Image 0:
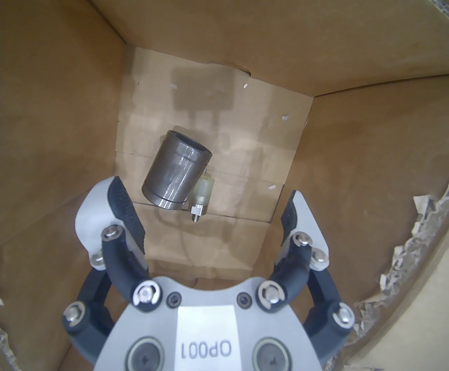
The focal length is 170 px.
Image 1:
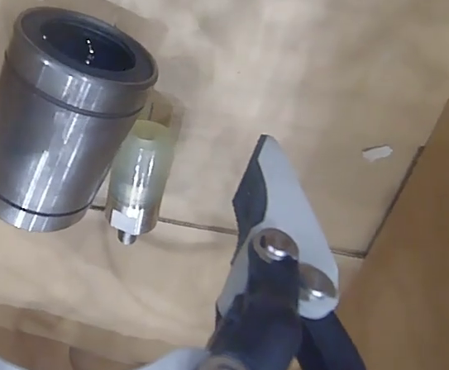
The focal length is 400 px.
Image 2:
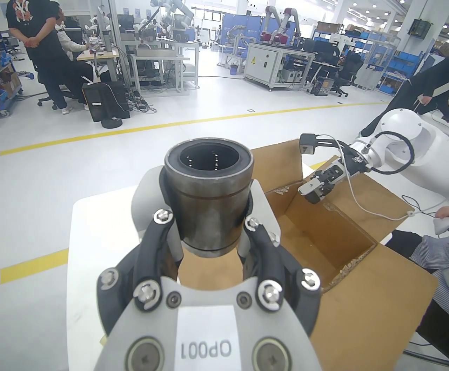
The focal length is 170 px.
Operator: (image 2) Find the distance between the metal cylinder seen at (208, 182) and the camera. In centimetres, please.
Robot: 8.2 cm.
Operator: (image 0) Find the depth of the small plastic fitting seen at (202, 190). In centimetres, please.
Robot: 20.6 cm.
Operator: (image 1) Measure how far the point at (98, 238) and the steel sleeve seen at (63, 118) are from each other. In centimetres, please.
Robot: 11.0 cm.
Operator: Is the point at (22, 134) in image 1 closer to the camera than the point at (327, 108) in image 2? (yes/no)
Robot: Yes.
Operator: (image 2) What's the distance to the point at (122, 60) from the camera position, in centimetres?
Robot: 286.5 cm.
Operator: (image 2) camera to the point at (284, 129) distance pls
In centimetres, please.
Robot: 270.5 cm.
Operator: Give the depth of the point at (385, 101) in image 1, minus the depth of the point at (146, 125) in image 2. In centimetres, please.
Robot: -212.2 cm.
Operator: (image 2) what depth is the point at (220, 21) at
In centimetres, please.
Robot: 519.8 cm.
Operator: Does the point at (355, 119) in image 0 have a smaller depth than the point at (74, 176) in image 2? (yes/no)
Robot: Yes.
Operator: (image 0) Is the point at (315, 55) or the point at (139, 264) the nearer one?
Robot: The point at (139, 264).
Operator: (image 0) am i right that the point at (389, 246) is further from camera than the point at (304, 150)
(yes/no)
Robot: No.
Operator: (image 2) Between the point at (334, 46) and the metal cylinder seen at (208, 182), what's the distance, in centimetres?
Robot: 639.6 cm.
